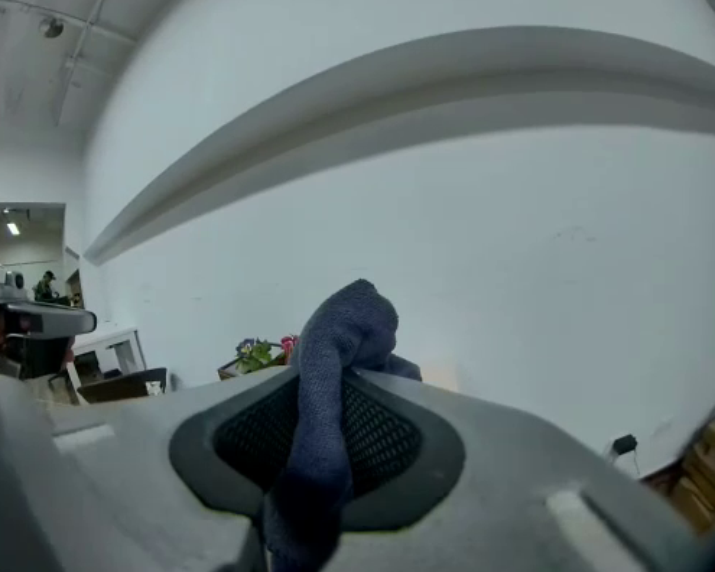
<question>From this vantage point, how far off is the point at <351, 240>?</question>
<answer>54.1cm from the camera.</answer>
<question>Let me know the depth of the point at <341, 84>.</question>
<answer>Looks like 36.8cm.</answer>
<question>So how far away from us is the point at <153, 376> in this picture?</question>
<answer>It's about 83.4cm away.</answer>
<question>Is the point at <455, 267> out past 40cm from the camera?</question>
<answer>Yes</answer>
